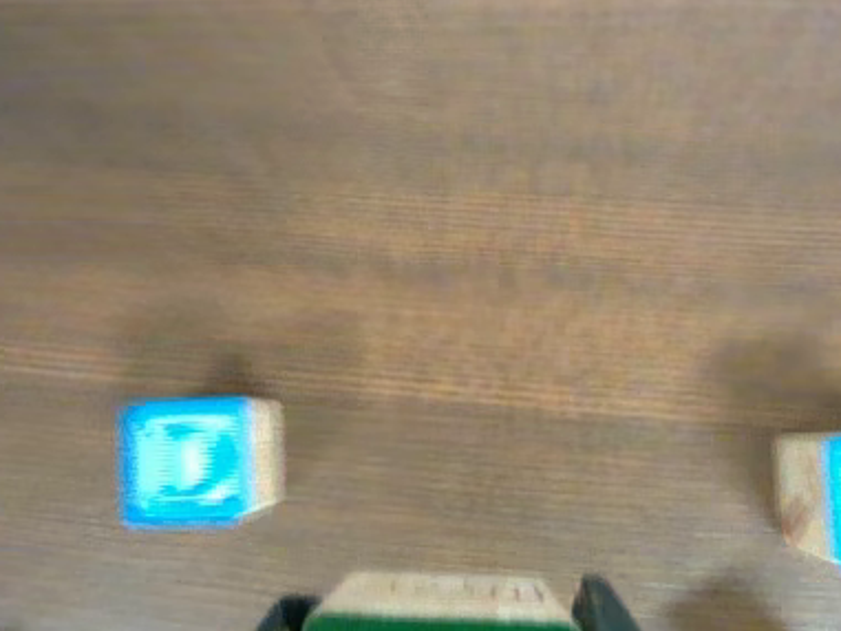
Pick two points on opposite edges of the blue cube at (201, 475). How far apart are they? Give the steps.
Physical size ≈ 3.2 cm
Edge pixels: (201, 398), (201, 526)
Size in the image = 526 - 398 = 128 px
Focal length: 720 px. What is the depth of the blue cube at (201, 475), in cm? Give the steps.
Distance = focal length * physical size / size in the image = 720 * 3.2 / 128 = 18.0 cm
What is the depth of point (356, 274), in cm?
20.7
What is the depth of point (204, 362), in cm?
21.0
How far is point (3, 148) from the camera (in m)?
0.219
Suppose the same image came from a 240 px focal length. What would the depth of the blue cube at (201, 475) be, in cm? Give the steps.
Distance = focal length * physical size / size in the image = 240 * 3.2 / 128 = 6.0 cm
